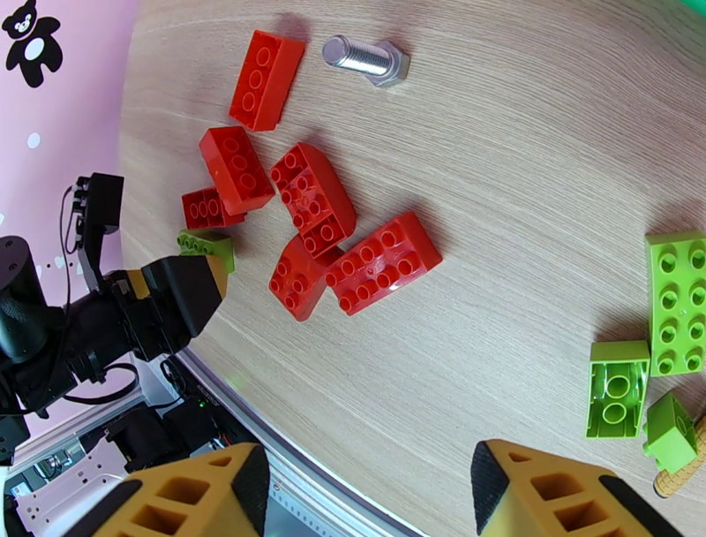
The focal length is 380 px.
Please say whether the green brick at pixel (619, 362) lies to the right of the robot's hand. Reply YES or NO.
=> YES.
What planar nudge makes the fingers point straight at the grey bolt?
=> The offset is 0.7 centimeters to the right and 10.4 centimeters up.
how do i move the hand so it points straight at the lime-green plastic brick at pixel (678, 254), left/right and up/down
=> The offset is 12.7 centimeters to the right and 4.3 centimeters up.
How far in front of the end effector tip, along its axis, is the grey bolt?
=> Estimated 13.1 centimeters.
Camera distance of the green brick at pixel (619, 362)?
=> Maybe 13.4 centimeters.
